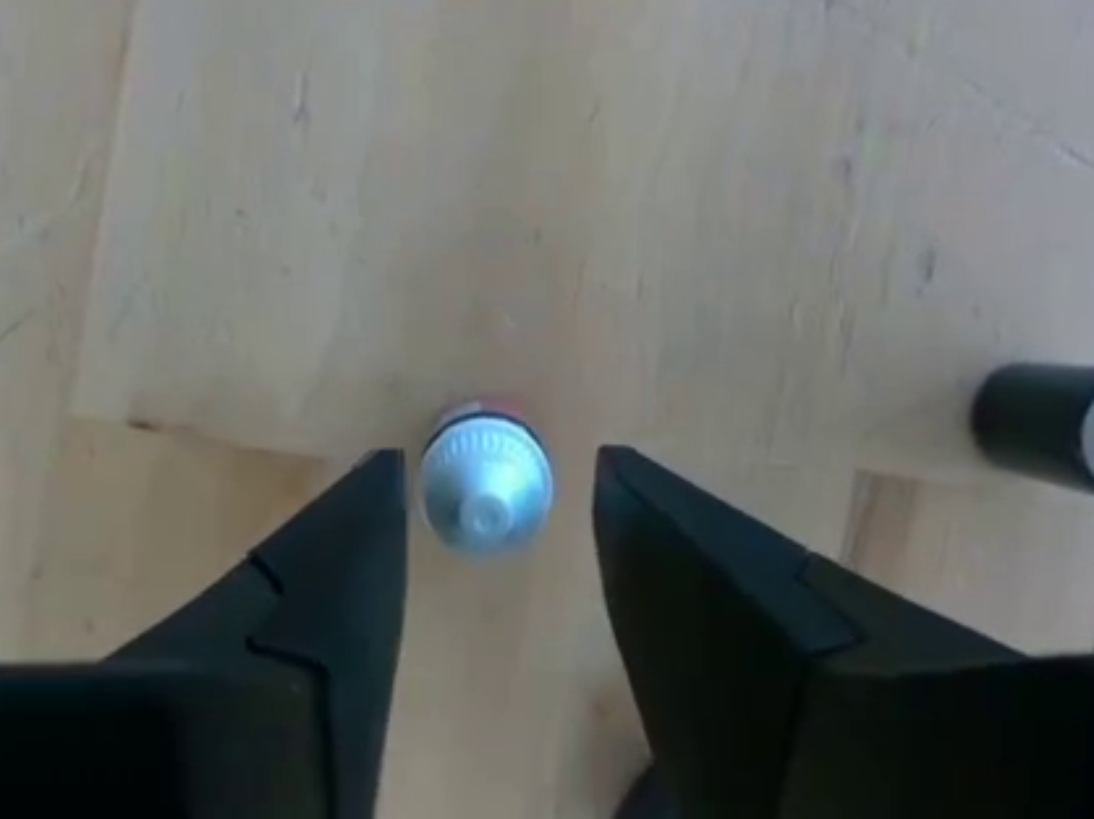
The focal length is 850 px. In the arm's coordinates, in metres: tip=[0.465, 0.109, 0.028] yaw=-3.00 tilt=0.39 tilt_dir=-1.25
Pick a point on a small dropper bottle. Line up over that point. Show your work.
Small dropper bottle: pixel (480, 480)
Going straight down, the gripper lands at: (517, 494)
Error right in the image ≈ -0.005 m
Error up in the image ≈ 0.003 m
Image right, in the arm's axes = (cos(yaw), sin(yaw)) = (cos(-3.00), sin(-3.00)) = (-0.990, -0.141)
Image up, in the arm's axes = (-sin(yaw), cos(yaw)) = (0.141, -0.990)
Move = error right × image right + error up × image up = -0.005 × (-0.990, -0.141) + 0.003 × (0.141, -0.990) = (0.005, -0.002) m
Target = tip + move = (0.465, 0.109) + (0.005, -0.002) = (0.470, 0.107) m
Length of the move = √(0.005² + (-0.002)²) = 0.005 m
Already lined up (within 0.02 m)? 0.005 < 0.02, so yes
